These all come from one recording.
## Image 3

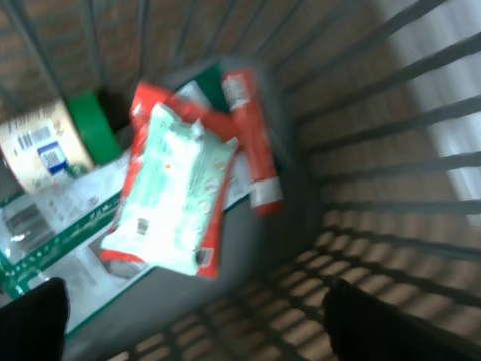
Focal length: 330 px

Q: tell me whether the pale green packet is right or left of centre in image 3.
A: left
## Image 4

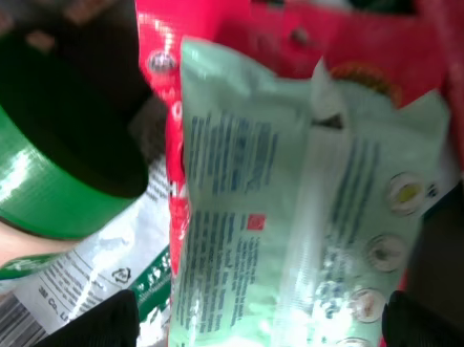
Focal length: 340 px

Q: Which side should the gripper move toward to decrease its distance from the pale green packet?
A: right
